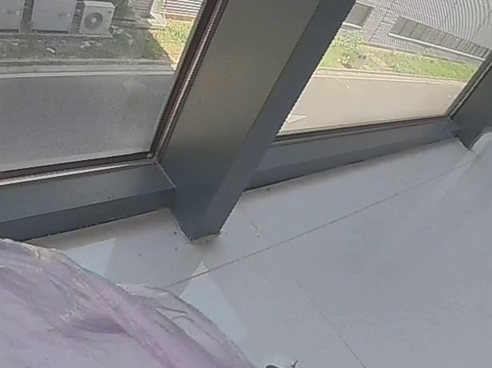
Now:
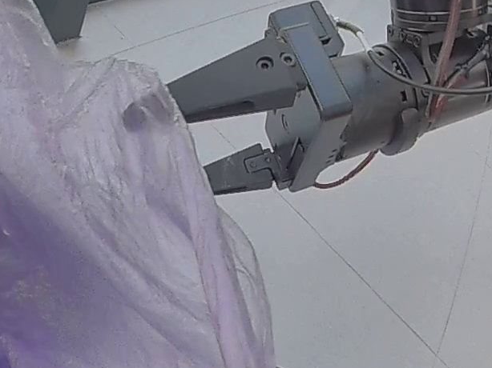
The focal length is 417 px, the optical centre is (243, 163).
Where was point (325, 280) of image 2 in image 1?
out of view
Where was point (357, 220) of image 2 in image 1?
out of view
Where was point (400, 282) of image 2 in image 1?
out of view
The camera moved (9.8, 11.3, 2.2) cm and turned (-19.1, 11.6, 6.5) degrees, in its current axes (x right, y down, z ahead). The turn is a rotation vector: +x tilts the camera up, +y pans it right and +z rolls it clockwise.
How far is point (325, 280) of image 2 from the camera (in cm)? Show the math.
Same point in image 1: out of view, so can't triangulate
Depth ≈ 64.6 cm
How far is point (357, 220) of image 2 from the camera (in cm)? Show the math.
Same point in image 1: out of view, so can't triangulate
Depth ≈ 76.5 cm
